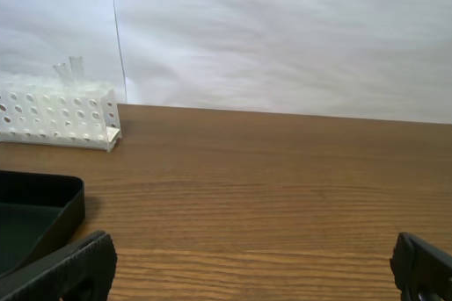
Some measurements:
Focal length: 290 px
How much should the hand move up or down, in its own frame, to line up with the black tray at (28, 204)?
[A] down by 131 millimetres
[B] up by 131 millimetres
[A]
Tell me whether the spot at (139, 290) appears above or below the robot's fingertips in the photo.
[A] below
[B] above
[A]
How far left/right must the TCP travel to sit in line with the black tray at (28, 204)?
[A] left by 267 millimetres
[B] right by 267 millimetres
[A]
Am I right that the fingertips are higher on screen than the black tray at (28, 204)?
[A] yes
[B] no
[B]
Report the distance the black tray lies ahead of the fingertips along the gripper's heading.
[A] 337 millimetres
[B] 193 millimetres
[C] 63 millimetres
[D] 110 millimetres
[B]
